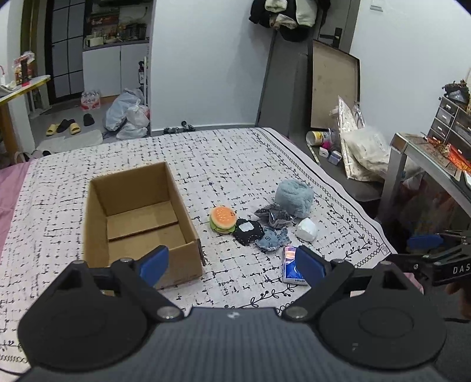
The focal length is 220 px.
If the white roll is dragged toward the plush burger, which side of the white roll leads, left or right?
Left

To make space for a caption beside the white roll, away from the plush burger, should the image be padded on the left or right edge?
Right

